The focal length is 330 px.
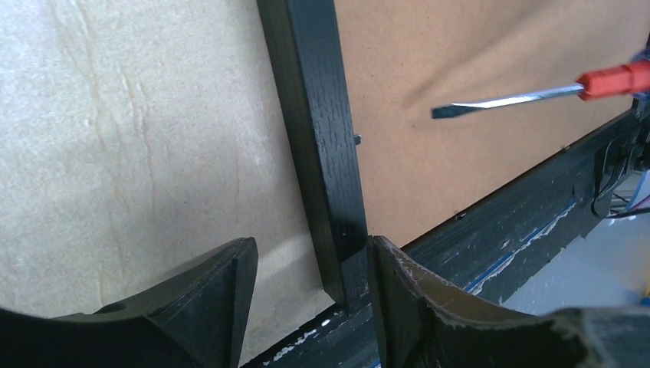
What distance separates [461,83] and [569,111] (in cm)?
12.7

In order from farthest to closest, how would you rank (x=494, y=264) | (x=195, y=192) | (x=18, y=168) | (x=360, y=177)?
(x=494, y=264)
(x=360, y=177)
(x=195, y=192)
(x=18, y=168)

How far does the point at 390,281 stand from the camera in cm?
10.3

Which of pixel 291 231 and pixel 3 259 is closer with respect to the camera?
pixel 3 259

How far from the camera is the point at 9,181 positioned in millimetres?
100

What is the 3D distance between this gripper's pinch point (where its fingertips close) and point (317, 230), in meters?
0.011

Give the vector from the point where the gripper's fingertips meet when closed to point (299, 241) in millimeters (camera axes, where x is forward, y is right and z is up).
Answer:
(19, -8, -2)

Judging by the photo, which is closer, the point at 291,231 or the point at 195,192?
the point at 195,192

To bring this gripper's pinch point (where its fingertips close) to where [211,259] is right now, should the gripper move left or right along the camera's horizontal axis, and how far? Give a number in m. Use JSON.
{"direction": "left", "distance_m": 0.032}

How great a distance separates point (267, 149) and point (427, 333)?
10.1 centimetres

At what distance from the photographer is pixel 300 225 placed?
16.4 cm

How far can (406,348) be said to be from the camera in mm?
85

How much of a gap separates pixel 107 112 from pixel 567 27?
256mm

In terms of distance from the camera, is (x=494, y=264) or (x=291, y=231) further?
(x=494, y=264)

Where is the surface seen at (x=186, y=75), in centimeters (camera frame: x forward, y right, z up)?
(11.7, -5.1, 4.0)

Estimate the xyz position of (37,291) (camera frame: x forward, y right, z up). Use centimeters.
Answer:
(11.3, -10.1, -3.6)

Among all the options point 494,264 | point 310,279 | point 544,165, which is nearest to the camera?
point 310,279

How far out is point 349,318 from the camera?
19.9 centimetres

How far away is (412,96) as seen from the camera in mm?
153

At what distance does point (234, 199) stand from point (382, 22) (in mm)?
95

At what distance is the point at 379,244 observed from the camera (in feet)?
0.422

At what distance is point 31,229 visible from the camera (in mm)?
107

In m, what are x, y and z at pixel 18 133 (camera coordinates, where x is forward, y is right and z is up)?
(0.098, -0.094, 0.016)

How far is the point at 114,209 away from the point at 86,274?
0.027m

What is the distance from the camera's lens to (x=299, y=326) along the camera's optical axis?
18.4cm

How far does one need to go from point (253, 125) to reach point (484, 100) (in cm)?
12.9

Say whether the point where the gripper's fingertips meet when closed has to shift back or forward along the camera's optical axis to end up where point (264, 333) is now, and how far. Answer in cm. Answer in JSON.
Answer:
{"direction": "forward", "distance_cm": 2.4}
